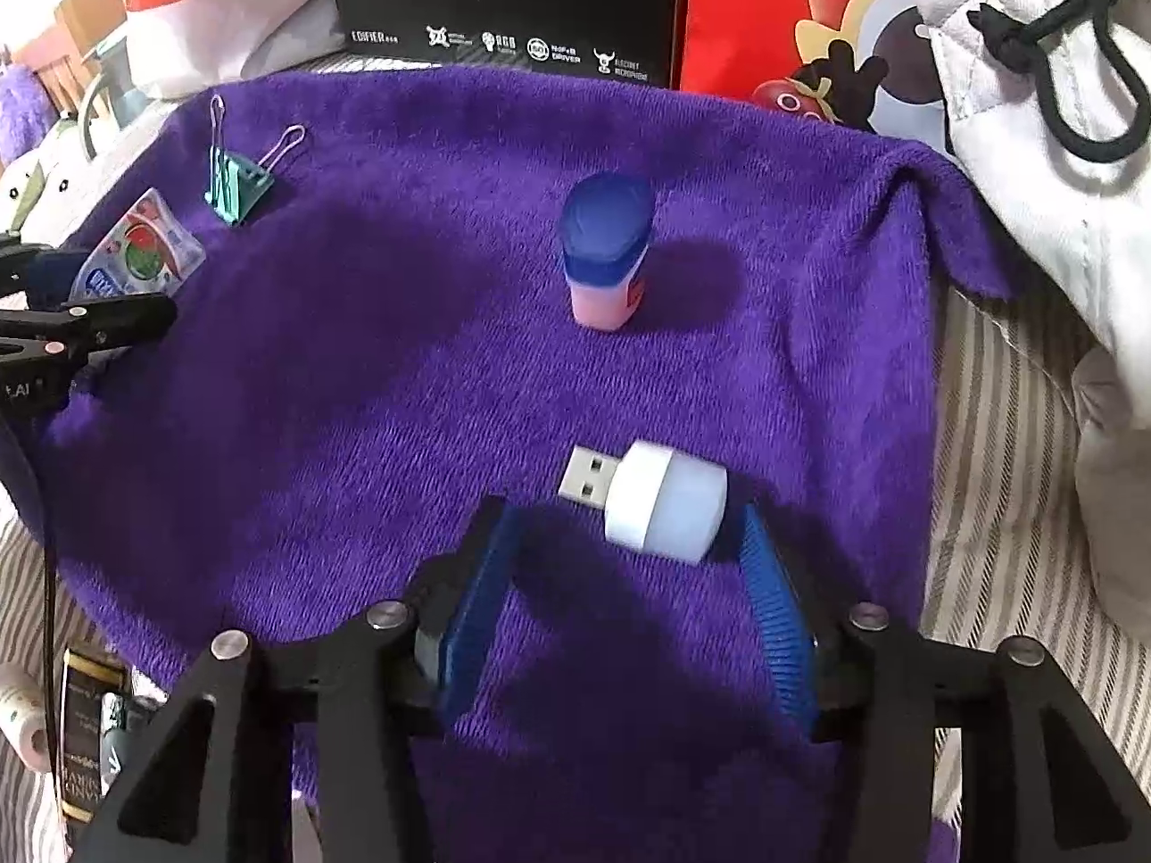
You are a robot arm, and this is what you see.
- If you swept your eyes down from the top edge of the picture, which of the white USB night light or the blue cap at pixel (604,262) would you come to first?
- The blue cap.
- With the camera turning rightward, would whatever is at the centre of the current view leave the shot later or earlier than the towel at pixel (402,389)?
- Later.
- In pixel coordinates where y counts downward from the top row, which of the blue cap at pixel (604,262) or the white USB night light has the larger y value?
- The white USB night light.
